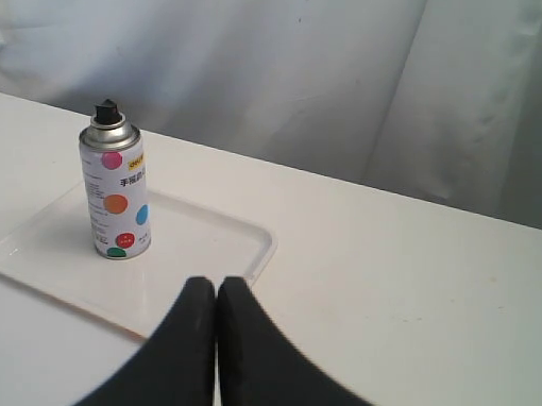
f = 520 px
Where does the can sit, left or right, with respect to the gripper? Left.
Along the gripper's pointing direction, how far is the fingertip plane from the can? A rough figure will do. Say it as you would aloud. Thirty-five centimetres.
Is the target, the black nozzle seen at x=108, y=115, left or right of where the fingers are? Left.
What forward advance puts the fingertips level with the black nozzle seen at x=108, y=115? A rough figure will do. Say it as you would aloud. Thirty-six centimetres.
